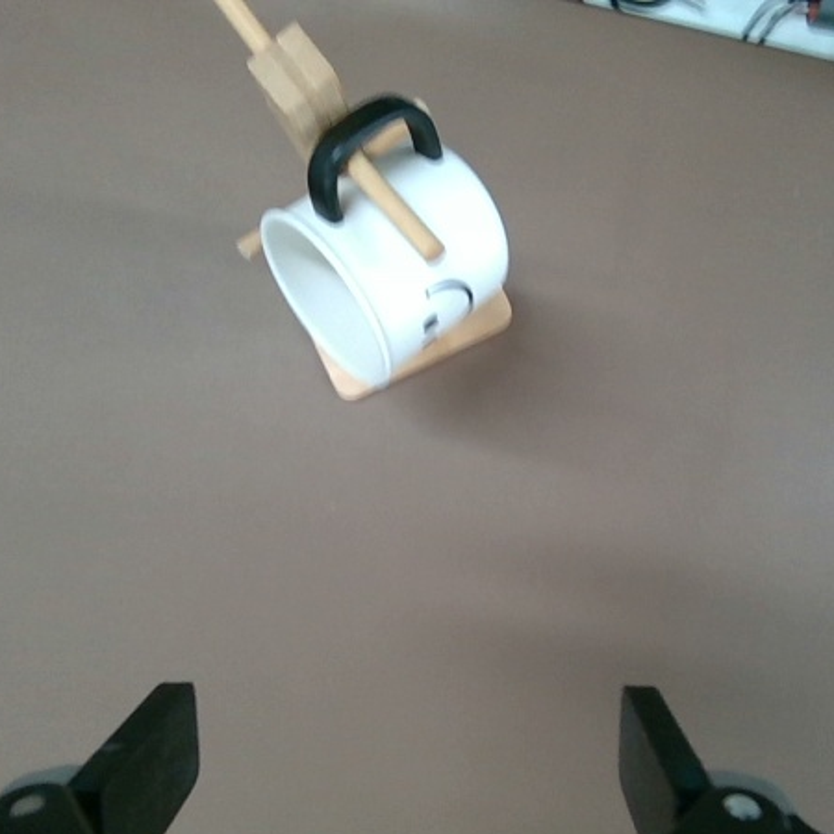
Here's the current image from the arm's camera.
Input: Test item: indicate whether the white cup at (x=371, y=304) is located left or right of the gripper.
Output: Left.
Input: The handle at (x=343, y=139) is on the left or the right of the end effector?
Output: Left.
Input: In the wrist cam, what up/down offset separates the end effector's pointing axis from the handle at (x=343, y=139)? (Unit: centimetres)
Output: Up 17.6 centimeters.
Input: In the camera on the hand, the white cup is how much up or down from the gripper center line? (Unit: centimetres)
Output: Up 11.3 centimeters.
